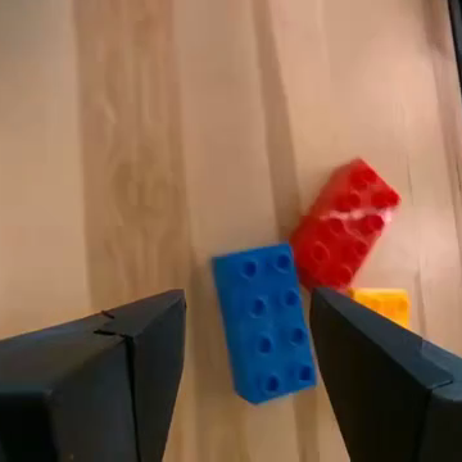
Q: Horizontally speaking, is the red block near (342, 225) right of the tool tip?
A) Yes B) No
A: A) Yes
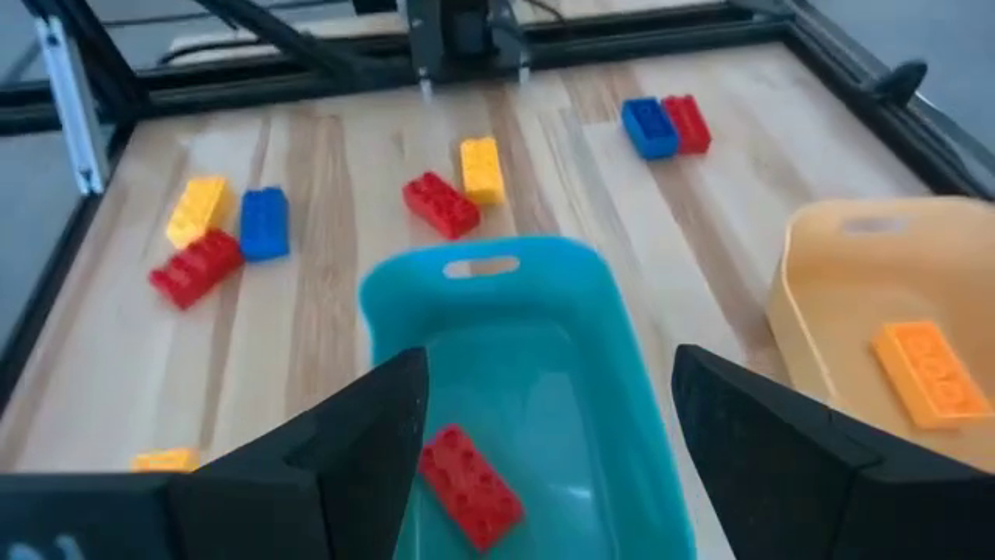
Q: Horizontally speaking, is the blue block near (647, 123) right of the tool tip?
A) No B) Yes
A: B) Yes
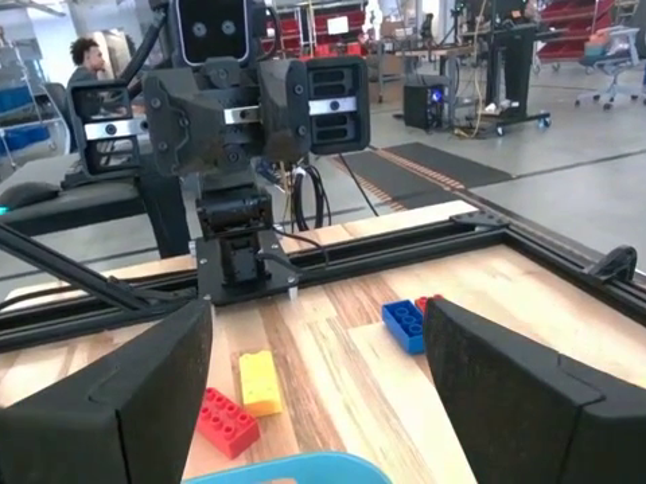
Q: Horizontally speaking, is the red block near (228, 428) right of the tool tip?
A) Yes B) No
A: B) No
